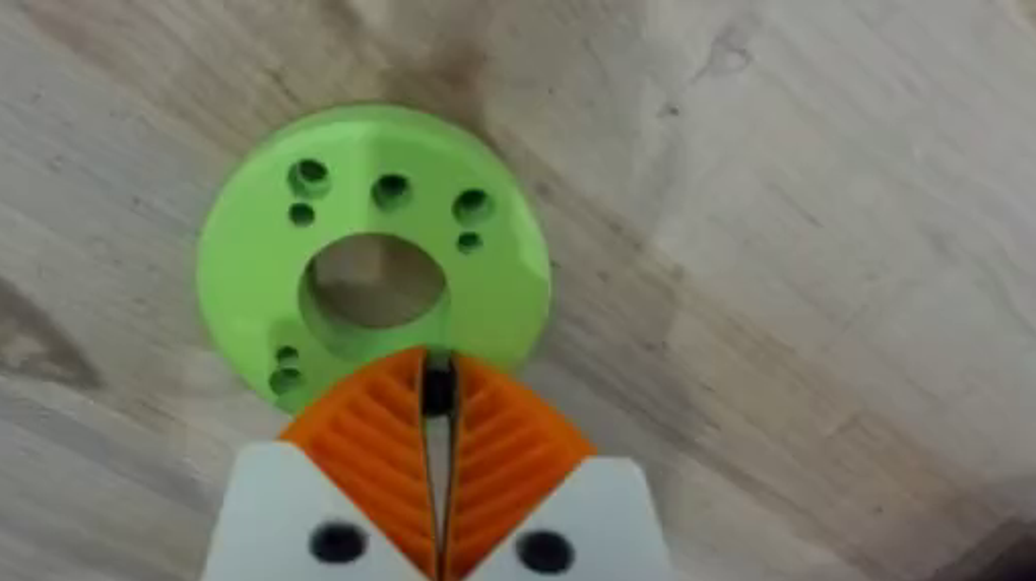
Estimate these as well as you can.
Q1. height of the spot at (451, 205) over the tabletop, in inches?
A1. Approx. 1.8 in

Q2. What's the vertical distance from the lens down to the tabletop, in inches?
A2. Approx. 7.5 in

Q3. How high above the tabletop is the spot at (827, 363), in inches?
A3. Approx. 0.0 in

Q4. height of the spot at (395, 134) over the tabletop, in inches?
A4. Approx. 1.8 in

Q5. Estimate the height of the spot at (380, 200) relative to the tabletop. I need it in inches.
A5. Approx. 1.7 in

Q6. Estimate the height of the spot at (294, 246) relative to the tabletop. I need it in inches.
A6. Approx. 1.8 in

